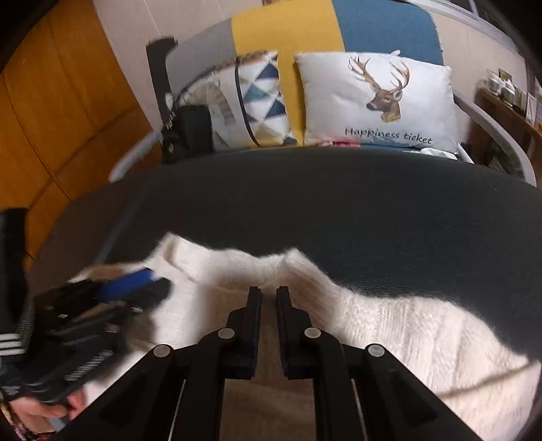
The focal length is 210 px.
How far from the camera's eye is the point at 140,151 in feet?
2.135

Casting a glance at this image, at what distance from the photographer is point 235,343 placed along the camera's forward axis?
0.232ft

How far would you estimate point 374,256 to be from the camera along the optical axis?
0.428ft

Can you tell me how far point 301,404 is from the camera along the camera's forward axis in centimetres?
7.9

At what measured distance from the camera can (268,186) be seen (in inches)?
8.17

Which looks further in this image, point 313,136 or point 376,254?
point 313,136

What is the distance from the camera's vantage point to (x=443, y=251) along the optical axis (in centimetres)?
11.3

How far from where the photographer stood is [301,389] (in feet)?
0.277

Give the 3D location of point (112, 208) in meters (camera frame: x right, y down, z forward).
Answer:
(-0.297, -0.055, 0.319)

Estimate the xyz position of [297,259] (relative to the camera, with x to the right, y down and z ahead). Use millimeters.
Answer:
(21, 15, 139)

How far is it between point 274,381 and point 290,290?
5.7 centimetres

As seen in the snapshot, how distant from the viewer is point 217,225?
19.2 centimetres

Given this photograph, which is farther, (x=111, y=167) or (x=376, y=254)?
(x=111, y=167)

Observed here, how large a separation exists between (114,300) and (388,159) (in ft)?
0.927

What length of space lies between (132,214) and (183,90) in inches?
26.05

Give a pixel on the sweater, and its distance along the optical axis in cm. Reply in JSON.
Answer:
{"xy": [389, 325], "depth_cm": 9.8}

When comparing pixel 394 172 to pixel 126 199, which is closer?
pixel 394 172

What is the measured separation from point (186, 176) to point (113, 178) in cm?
51.6
